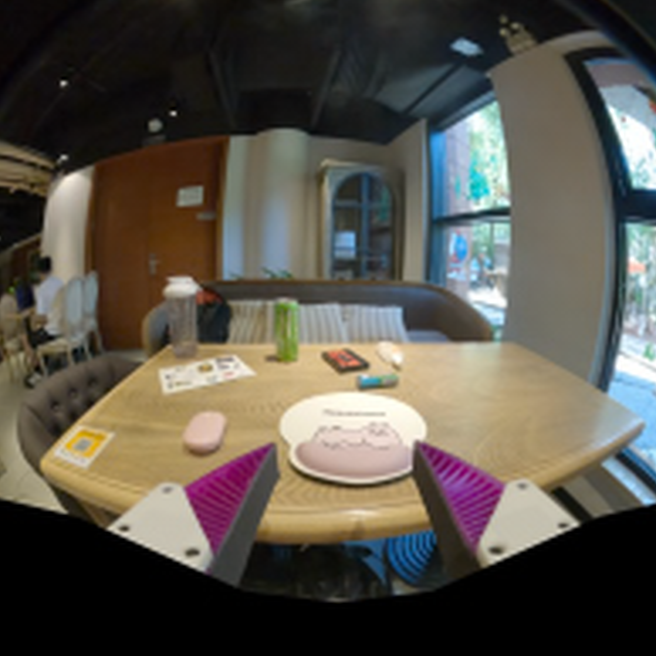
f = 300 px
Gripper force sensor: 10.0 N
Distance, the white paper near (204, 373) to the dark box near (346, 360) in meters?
0.337 m

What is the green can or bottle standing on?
The wooden table

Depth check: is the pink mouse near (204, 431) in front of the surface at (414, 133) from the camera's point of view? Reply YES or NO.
YES

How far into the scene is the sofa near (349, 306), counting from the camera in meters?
1.736 m

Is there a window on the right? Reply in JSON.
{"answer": "yes"}

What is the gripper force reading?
10.0 N

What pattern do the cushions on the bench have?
The cushions have vertical stripes.

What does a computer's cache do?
A cache keeps frequently used data close at hand so it can be accessed faster.

